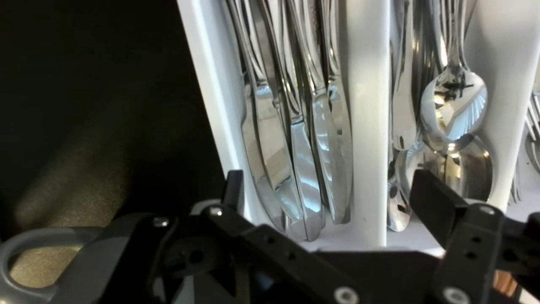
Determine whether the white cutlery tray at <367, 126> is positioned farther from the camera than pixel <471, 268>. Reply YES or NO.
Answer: YES
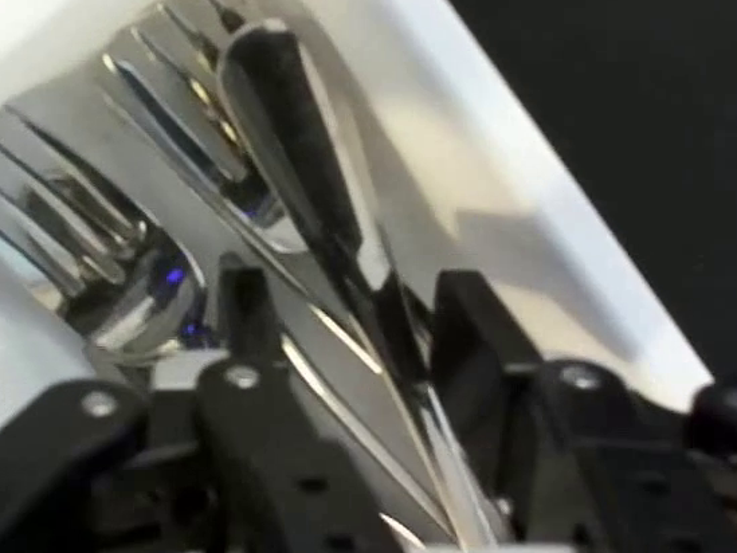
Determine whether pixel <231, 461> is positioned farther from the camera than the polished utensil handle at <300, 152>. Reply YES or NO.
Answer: NO
